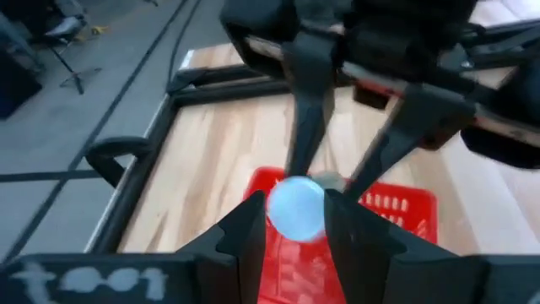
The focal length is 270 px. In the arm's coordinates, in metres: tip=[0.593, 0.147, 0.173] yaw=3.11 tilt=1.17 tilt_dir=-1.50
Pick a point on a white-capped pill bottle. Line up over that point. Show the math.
White-capped pill bottle: at (296, 208)
Going straight down, the gripper lands at: (297, 202)
Error right in the picture ≈ 0.000 m
Error up in the picture ≈ -0.007 m
Picture right, in the arm's axes = (cos(yaw), sin(yaw)) = (cos(3.11), sin(3.11)) = (-1.000, 0.032)
Picture up, in the arm's axes = (-sin(yaw), cos(yaw)) = (-0.032, -1.000)
Move = error right * picture right + error up * picture up = 0.000 * (-1.000, 0.032) + (-0.007) * (-0.032, -1.000) = (0.000, 0.007) m
New position = tip + move = (0.593, 0.147) + (0.000, 0.007) = (0.593, 0.154) m
Distance to move = sqrt(0.000^2 + 0.007^2) = 0.007 m
Already lined up (within 0.02 m)? 0.007 < 0.02, so yes
